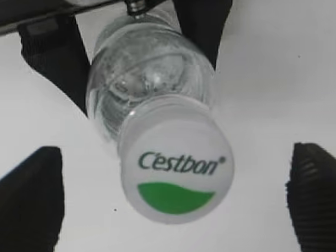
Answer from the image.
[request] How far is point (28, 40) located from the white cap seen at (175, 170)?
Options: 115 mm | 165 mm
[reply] 115 mm
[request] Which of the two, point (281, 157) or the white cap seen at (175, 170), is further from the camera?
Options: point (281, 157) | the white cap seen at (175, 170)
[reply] point (281, 157)
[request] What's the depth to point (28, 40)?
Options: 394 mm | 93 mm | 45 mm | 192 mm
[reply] 192 mm
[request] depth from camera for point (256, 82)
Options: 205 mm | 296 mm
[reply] 296 mm
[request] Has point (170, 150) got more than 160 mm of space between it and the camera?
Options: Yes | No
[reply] No
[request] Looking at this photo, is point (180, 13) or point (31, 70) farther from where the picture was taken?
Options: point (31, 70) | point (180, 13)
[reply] point (31, 70)
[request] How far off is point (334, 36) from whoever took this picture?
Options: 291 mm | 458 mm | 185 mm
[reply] 291 mm
